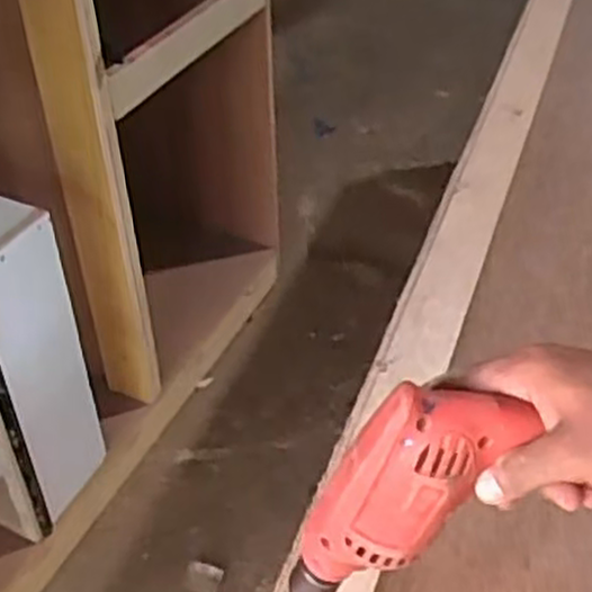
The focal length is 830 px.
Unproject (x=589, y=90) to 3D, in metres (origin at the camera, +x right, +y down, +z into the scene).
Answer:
(0.482, -0.338, 1.329)

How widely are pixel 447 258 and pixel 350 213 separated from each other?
0.932 meters

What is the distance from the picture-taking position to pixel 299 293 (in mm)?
1722

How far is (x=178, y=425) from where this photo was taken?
1437 mm

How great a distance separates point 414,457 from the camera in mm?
474

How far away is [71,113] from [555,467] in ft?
2.605

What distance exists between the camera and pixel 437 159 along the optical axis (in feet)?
6.804

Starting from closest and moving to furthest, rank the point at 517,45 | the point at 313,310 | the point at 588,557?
the point at 588,557 → the point at 517,45 → the point at 313,310

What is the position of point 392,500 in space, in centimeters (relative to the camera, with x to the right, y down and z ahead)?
(5.7, 11.8, 49.1)

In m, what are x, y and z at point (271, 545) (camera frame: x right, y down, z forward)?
(-0.035, 0.379, 1.303)

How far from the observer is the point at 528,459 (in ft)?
1.494

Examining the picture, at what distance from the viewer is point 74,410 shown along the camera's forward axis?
123.5cm

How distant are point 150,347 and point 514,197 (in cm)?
63.8

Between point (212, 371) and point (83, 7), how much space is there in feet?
2.485

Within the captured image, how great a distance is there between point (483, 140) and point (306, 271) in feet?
2.121

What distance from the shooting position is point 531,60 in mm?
1374

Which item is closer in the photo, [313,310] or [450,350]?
[450,350]

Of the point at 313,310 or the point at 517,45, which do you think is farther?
the point at 313,310

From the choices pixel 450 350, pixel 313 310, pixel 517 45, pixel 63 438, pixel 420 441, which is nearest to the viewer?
pixel 420 441

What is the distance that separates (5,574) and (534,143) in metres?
0.968

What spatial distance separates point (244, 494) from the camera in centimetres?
136.5

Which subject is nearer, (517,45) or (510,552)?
(510,552)

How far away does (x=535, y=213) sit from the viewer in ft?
3.526
